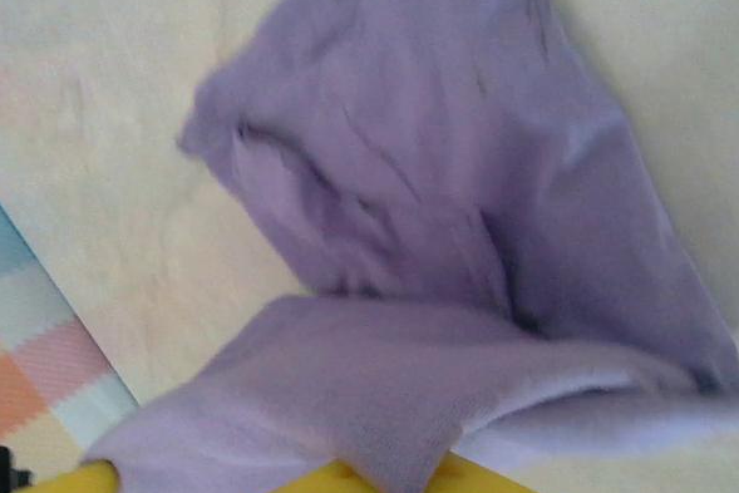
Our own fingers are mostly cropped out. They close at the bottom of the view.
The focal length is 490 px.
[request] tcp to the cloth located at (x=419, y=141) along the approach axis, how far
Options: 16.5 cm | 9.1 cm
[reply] 16.5 cm
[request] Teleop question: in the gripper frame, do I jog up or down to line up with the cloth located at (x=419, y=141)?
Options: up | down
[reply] up
